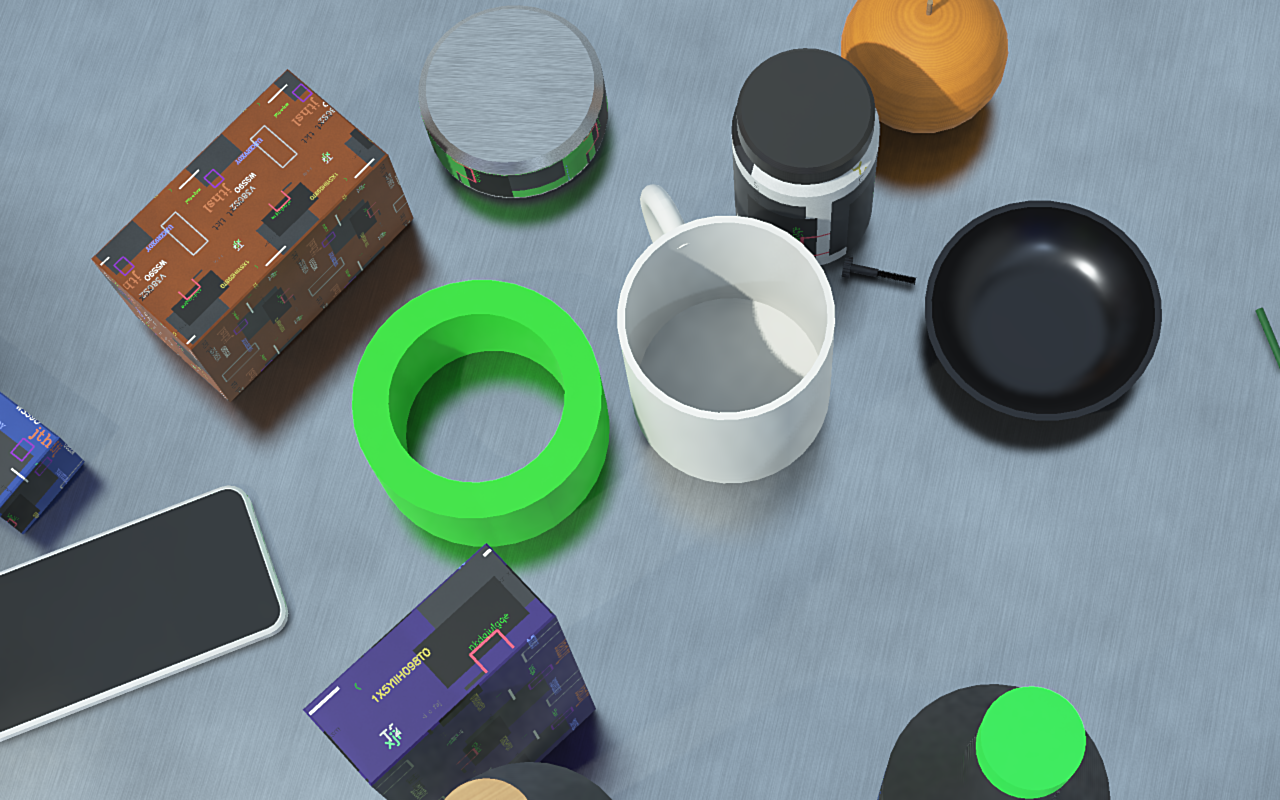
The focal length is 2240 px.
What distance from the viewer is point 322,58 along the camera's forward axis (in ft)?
3.499

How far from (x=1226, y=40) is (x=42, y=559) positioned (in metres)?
0.589

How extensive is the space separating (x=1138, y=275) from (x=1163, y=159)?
70 millimetres

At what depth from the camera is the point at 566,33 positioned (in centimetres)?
102.4

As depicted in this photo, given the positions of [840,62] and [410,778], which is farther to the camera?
[840,62]

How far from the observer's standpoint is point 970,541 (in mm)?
974

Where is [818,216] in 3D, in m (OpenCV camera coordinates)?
(0.076, -0.078, 0.957)

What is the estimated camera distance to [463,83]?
40.12 inches

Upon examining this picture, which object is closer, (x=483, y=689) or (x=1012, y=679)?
(x=483, y=689)

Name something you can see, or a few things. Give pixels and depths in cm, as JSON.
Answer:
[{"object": "box", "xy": [457, 687], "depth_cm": 78.2}, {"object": "can", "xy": [514, 101], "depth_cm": 101.5}]

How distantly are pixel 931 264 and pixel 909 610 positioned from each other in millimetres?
161

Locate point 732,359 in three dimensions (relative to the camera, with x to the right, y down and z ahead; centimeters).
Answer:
(4.1, -1.8, 100.3)

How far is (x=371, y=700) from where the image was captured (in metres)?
0.782

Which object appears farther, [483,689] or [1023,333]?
[1023,333]

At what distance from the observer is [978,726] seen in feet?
2.354

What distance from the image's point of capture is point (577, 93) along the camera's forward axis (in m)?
1.014

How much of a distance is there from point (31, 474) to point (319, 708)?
0.835ft

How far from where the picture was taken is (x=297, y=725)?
967 mm
